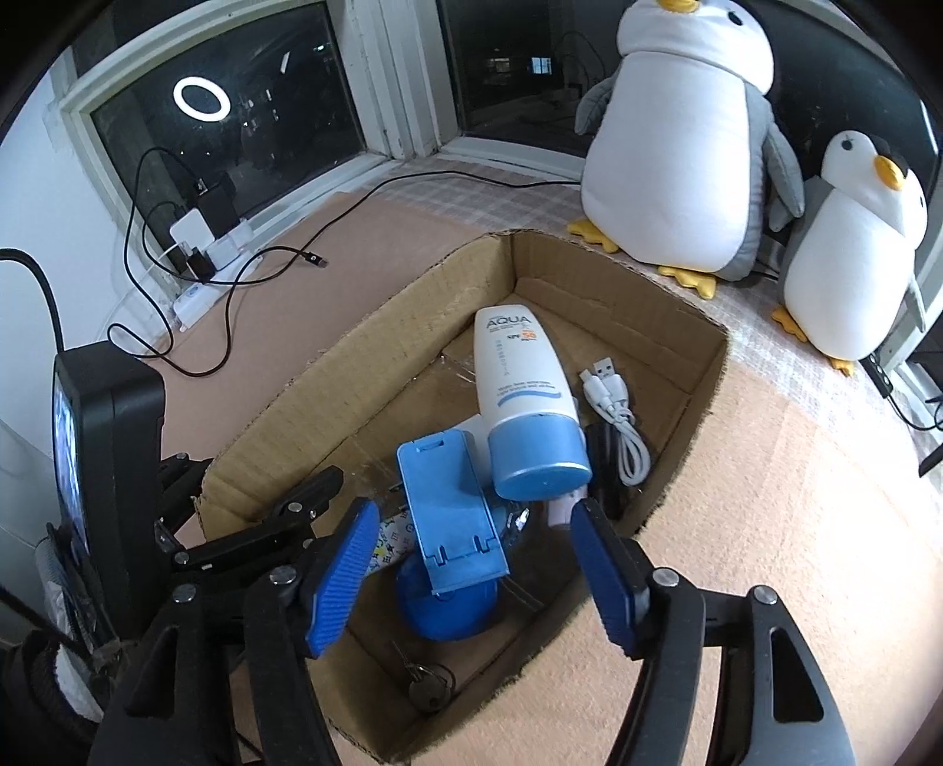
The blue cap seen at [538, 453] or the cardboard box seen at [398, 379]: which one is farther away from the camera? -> cardboard box
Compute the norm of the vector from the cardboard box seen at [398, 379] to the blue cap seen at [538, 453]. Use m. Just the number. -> 0.116
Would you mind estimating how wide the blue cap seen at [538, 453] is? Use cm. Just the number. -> 4.1
